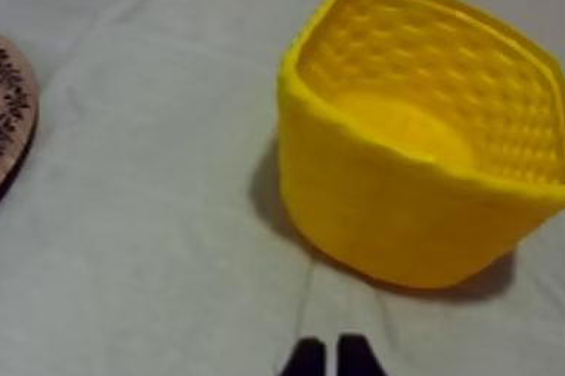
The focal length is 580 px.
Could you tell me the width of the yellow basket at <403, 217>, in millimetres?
About 161 millimetres, judging by the image.
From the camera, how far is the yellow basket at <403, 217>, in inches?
It's about 11.5 inches away.
